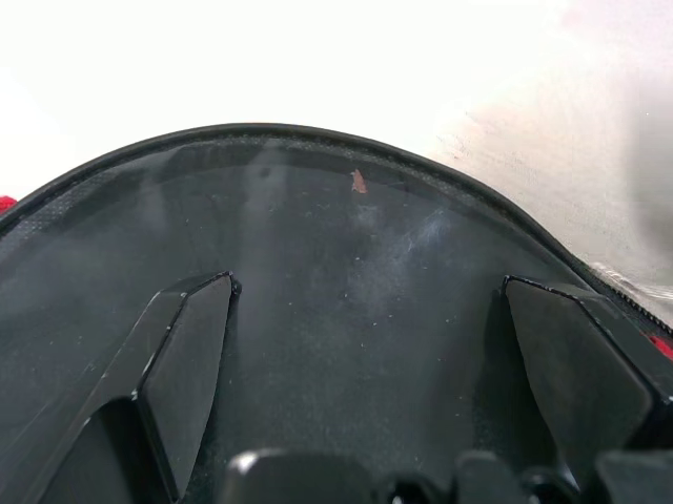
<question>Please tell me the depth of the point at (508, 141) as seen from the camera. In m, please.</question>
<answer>0.148 m.</answer>
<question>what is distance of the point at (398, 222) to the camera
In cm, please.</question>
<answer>11.9 cm.</answer>
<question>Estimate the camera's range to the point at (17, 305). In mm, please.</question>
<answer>104 mm.</answer>
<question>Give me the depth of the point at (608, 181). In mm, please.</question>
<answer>138 mm.</answer>
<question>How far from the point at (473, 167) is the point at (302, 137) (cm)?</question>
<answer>5.8 cm.</answer>
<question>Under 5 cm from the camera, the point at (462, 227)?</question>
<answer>No.</answer>
